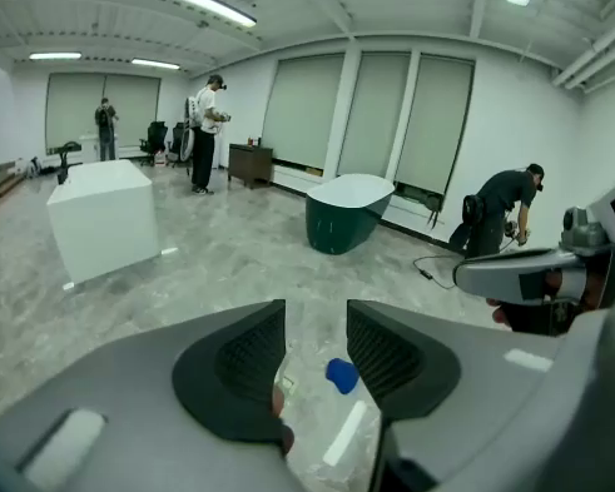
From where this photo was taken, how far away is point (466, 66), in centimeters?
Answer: 123.5 centimeters.
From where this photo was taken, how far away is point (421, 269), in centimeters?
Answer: Point (421, 269) sits about 166.1 centimeters away.
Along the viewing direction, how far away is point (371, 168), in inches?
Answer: Around 99.5 inches.
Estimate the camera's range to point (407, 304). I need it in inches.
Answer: Depth: 49.9 inches.
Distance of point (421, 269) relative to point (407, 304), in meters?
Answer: Roughly 0.574 meters.
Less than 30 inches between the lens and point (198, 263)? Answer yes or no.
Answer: no
